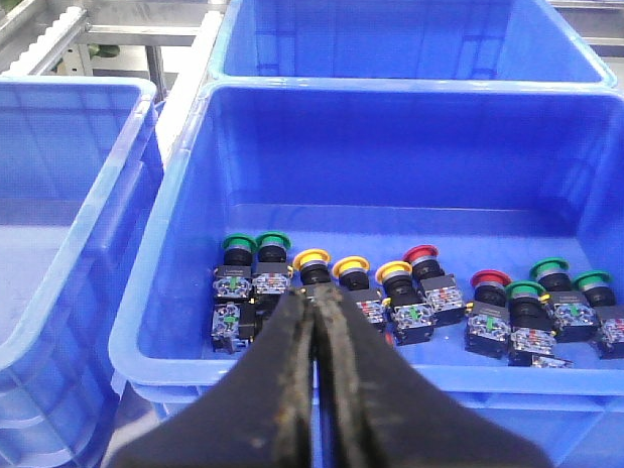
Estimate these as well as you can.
In the actual world, the surface at (125, 393) is how far from the surface at (88, 327)?
A) 1.9 inches B) 3.4 inches C) 0.6 inches D) 1.0 inches
=> B
From where the camera sits, does the surface at (125, 393) lie nearer than the surface at (447, 262)?
A) No B) Yes
=> B
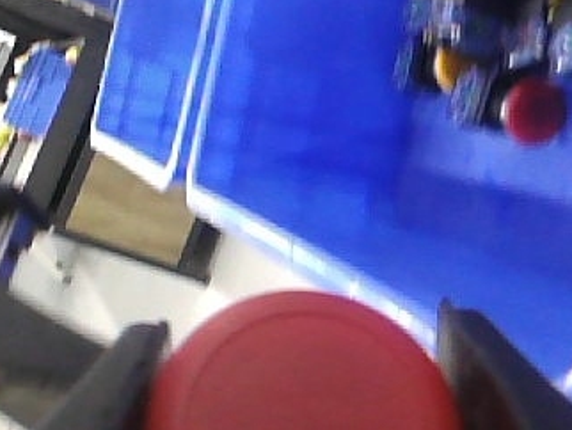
In the actual world, the surface at (347, 103) is how far from the surface at (173, 18)?
A) 8.4 inches B) 18.1 inches C) 38.8 inches
=> B
From where the camera sits, does the surface at (484, 221) lie nearer than the surface at (173, 18)?
A) Yes B) No
=> A
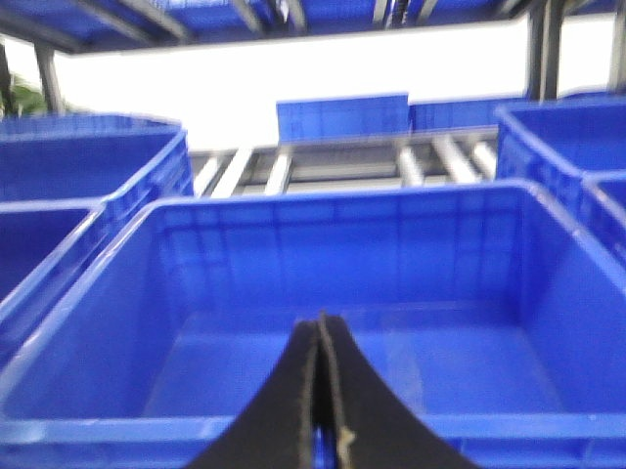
In the actual world, the surface at (178, 273) is how far from the surface at (393, 118)?
A) 353.2 inches B) 44.2 inches C) 176.7 inches D) 88.4 inches
=> B
From where the camera sits, does the surface at (339, 180) lie nearer than the surface at (393, 118)?
A) No B) Yes
=> B
